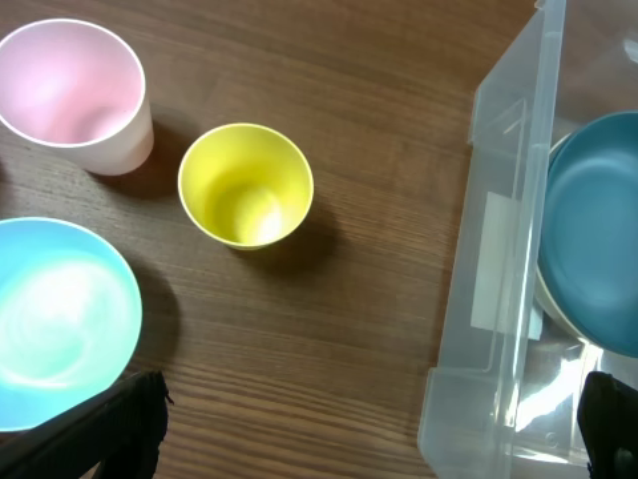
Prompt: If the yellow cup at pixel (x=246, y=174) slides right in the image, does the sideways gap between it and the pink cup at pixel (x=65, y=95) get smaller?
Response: no

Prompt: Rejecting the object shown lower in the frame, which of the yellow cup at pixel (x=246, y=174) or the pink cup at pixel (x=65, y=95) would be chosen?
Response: the pink cup

